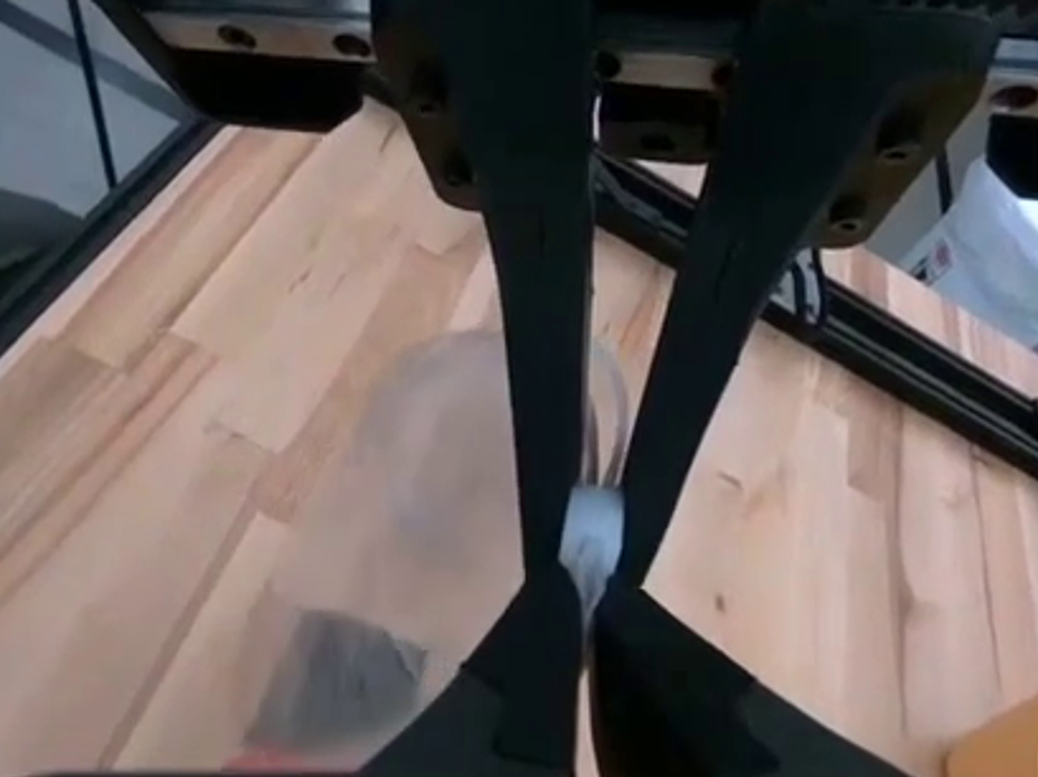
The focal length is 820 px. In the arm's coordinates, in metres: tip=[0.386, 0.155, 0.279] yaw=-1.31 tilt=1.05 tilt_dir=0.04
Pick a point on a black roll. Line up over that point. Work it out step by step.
Black roll: at (341, 674)
Where the gripper would land: below the image
Gap right in the image: about 0.009 m
Gap up in the image: about 0.096 m
Image right, in the arm's axes = (cos(yaw), sin(yaw)) = (cos(-1.31), sin(-1.31)) = (0.258, -0.966)
Image up, in the arm's axes = (-sin(yaw), cos(yaw)) = (0.966, 0.258)
Move = gap right * image right + gap up * image up = 0.009 * (0.258, -0.966) + 0.096 * (0.966, 0.258) = (0.095, 0.016) m
Target = tip + move = (0.386, 0.155) + (0.095, 0.016) = (0.481, 0.171) m
Distance to move = sqrt(0.095^2 + 0.016^2) = 0.096 m
Lined up before the move (within 0.02 m)? 0.096 >= 0.02, so no
